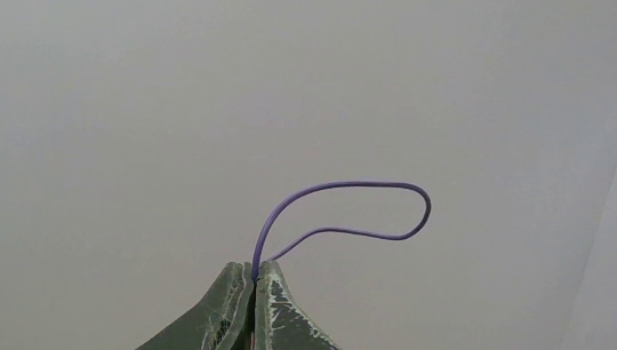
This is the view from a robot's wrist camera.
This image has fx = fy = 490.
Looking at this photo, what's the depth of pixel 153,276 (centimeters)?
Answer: About 57.3 cm.
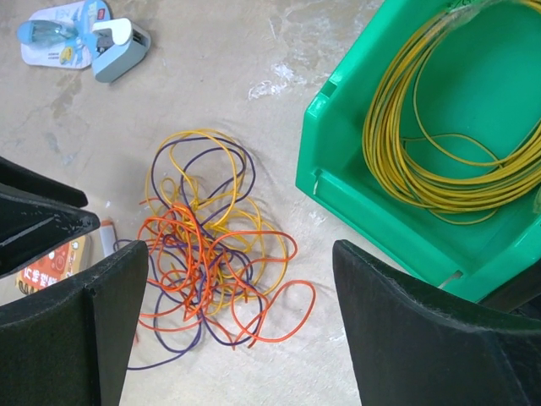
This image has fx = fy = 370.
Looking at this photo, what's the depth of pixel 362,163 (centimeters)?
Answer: About 25.2 cm.
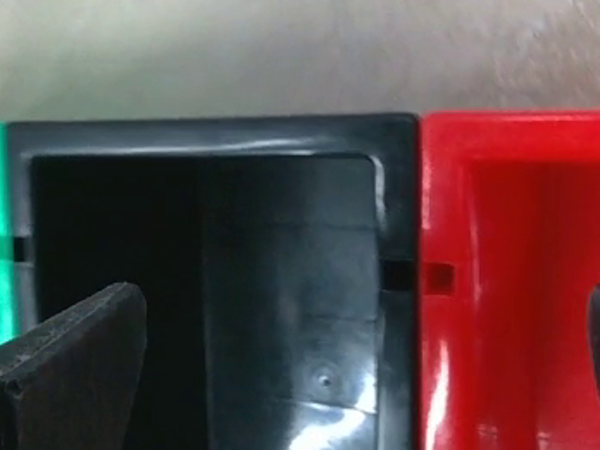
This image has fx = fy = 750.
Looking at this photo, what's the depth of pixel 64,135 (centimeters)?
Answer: About 20.5 cm.
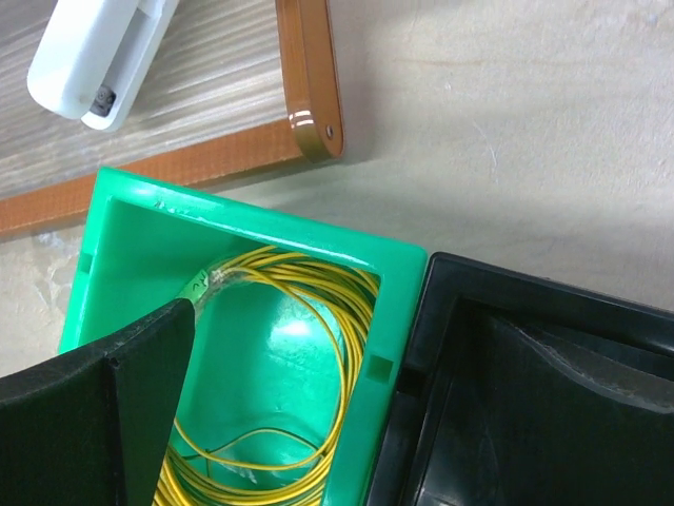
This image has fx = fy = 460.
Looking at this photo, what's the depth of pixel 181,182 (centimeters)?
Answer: About 21.7 cm.
